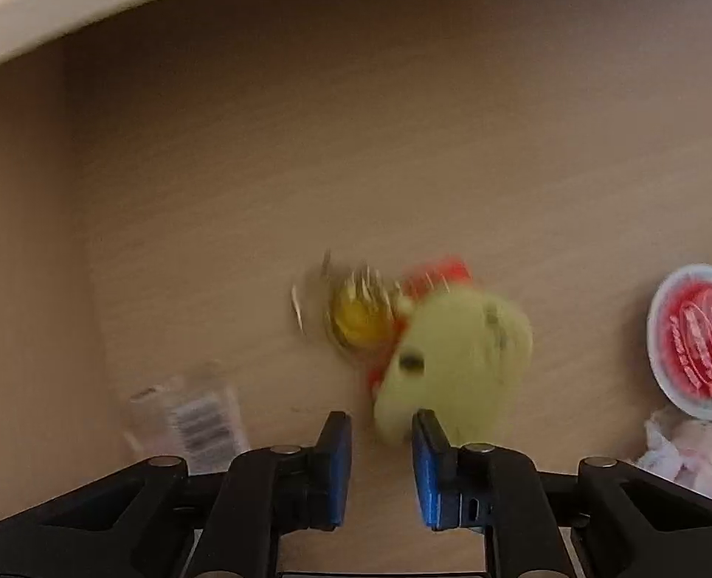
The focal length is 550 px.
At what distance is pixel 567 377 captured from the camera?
20.8cm

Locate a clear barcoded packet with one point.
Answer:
(191, 421)

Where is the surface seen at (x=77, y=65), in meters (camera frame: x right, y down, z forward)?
(-0.128, -0.103, 0.226)

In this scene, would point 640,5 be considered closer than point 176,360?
No

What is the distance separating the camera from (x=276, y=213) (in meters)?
0.217

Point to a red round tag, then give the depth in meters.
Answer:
(707, 351), 0.202 meters

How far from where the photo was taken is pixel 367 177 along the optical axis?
0.722 feet

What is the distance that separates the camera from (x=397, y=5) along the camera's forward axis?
9.31 inches

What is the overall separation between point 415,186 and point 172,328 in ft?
0.353

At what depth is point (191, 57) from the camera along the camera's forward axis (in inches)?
9.03

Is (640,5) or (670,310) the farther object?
(640,5)

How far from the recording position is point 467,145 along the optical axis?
224mm

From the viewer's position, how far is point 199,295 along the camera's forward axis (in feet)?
0.689

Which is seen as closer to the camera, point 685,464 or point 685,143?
point 685,464

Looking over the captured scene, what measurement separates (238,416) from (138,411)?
0.128 ft

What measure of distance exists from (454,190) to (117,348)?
144 millimetres

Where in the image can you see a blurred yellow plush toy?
(460,366)

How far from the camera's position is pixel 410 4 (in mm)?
237

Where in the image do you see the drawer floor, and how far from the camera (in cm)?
[379, 159], 22.2 cm

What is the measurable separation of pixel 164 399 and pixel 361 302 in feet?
0.266

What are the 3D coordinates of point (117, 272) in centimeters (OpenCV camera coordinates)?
(-9.4, -0.7, 21.1)
